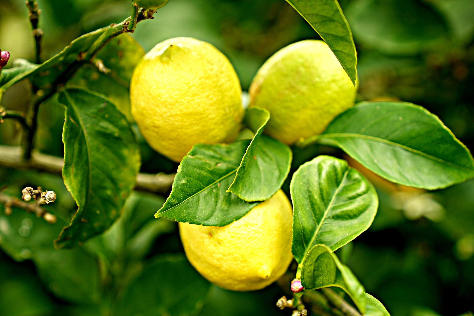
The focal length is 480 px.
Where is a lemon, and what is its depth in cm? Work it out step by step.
Pixel: (186, 97)
Edges: (176, 37), (190, 148)
Size in pixels = √((190 - 176)² + (148 - 37)²) = 112 px
Actual size ≈ 6.0 cm
Depth = focal length × actual size / size in pixels = 480 × 6.0 / 112 = 25.7 cm
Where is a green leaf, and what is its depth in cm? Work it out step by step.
Pixel: (96, 163)
Edges: (93, 235), (96, 94)
Size in pixels = √((96 - 93)² + (235 - 94)²) = 141 px
Actual size ≈ 7.8 cm
Depth = focal length × actual size / size in pixels = 480 × 7.8 / 141 = 26.6 cm
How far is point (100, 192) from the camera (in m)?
0.269
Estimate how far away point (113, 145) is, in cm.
27.2
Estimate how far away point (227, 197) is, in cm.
24.6
